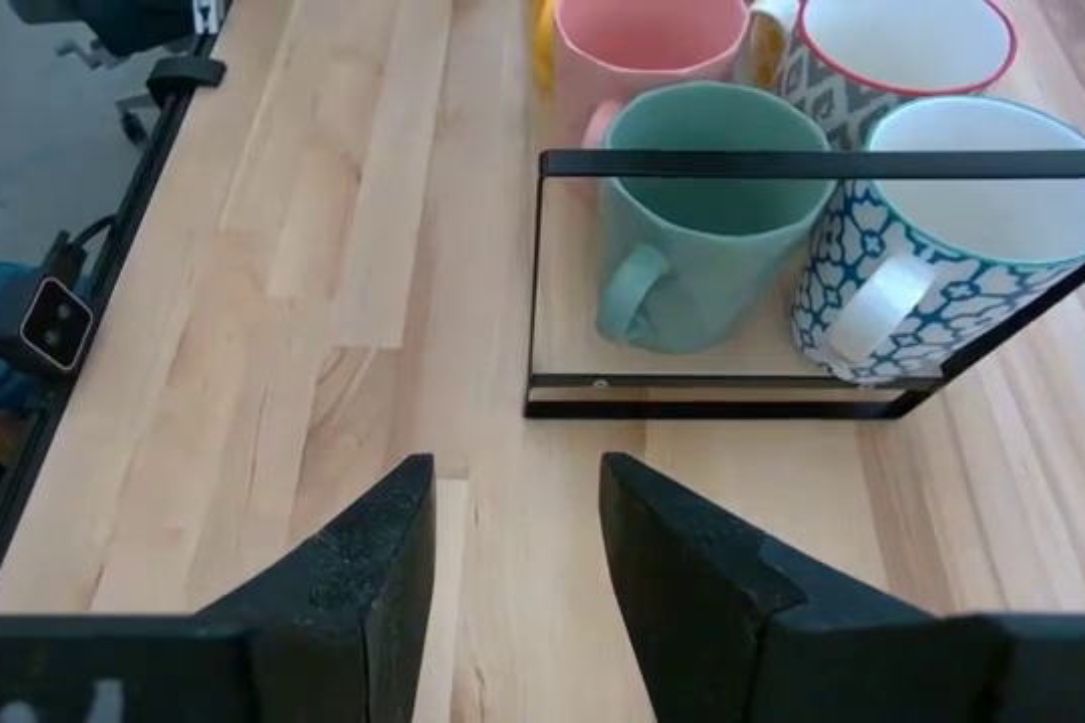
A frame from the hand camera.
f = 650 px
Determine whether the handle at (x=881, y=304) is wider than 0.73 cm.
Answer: Yep.
